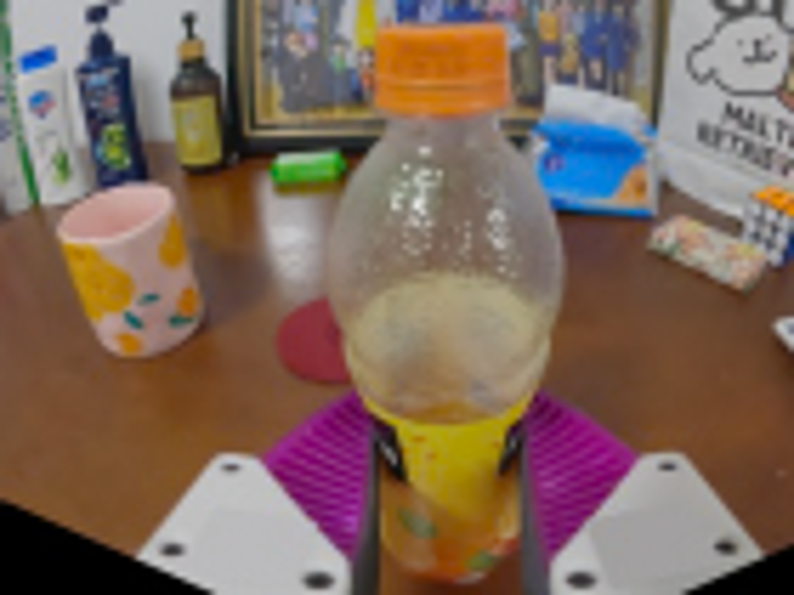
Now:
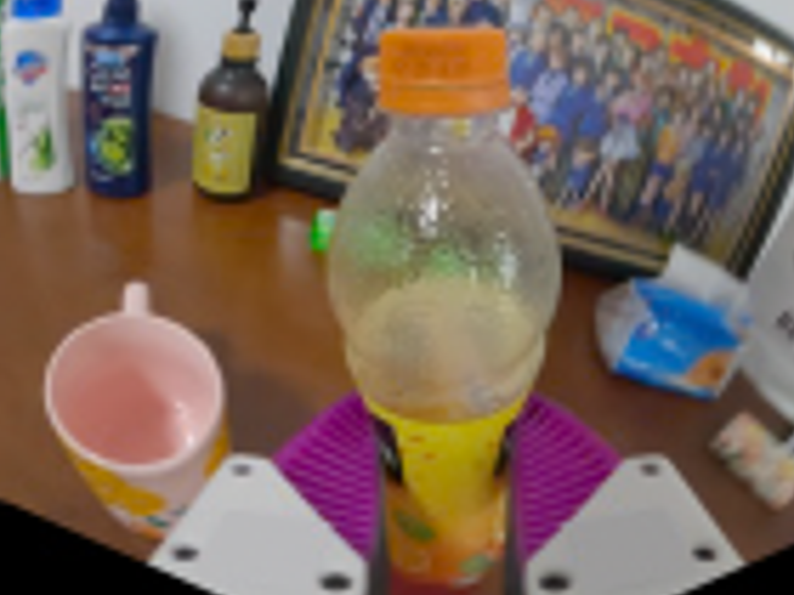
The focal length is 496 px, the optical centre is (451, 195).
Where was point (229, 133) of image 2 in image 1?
[196, 115]
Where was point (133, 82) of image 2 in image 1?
[119, 94]
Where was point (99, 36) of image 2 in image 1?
[88, 68]
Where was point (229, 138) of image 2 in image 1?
[197, 119]
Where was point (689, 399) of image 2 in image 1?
[625, 219]
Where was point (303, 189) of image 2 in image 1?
[266, 153]
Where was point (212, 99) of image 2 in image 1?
[180, 92]
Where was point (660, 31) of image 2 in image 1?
out of view
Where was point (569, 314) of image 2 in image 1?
hidden
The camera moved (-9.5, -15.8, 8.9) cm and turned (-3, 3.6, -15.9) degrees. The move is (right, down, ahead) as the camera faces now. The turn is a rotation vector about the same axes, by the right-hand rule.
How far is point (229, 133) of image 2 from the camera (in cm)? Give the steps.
In image 1: (196, 115)
Lens distortion: too large to triangulate
Depth ≈ 44.1 cm
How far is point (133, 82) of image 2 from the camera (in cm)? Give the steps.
In image 1: (119, 94)
Lens distortion: too large to triangulate
Depth ≈ 37.8 cm
